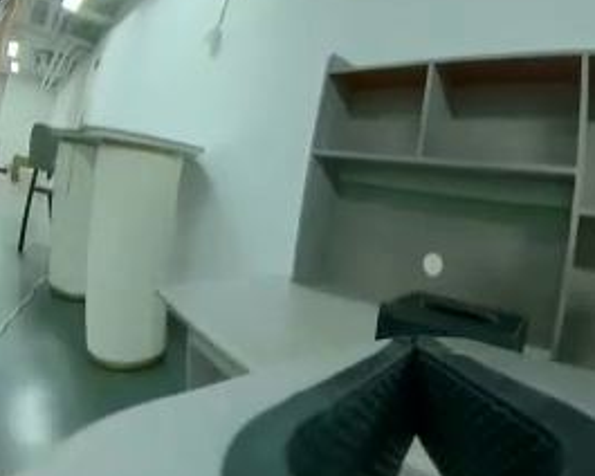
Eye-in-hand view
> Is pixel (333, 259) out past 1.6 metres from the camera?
No.
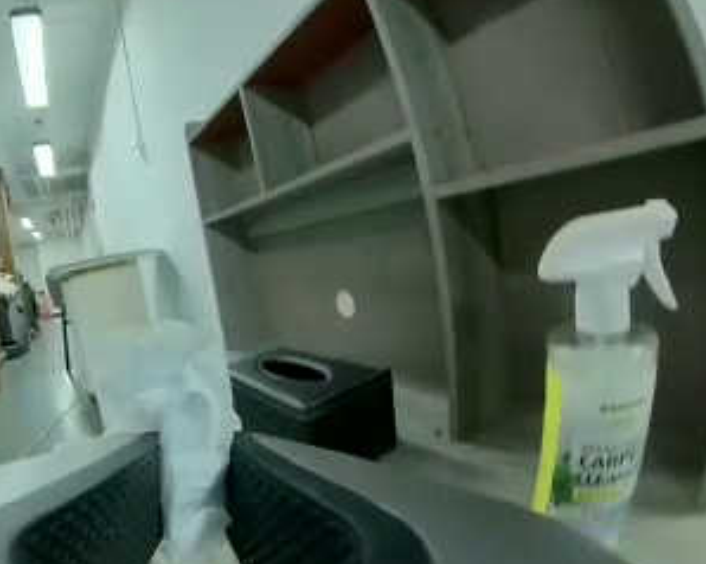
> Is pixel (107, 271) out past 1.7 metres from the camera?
No.
